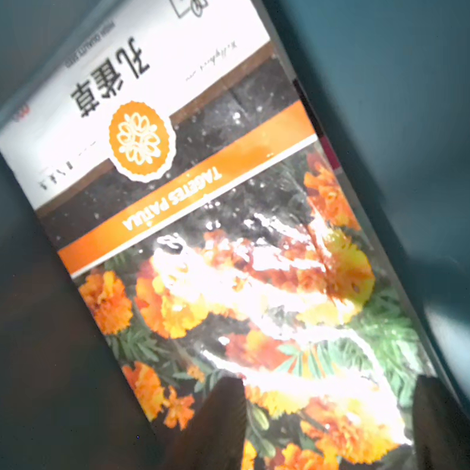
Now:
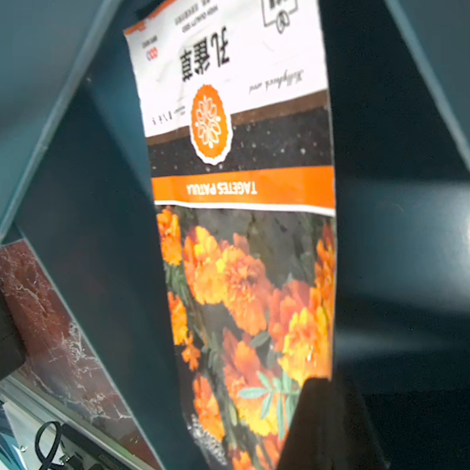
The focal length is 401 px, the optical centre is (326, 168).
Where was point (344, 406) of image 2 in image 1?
moved
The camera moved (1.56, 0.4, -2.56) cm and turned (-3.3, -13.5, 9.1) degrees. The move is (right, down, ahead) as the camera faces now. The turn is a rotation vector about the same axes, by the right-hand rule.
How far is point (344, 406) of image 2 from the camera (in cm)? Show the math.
Match in image 1: it moved, so can't triangulate
Depth by eye: about 8.2 cm
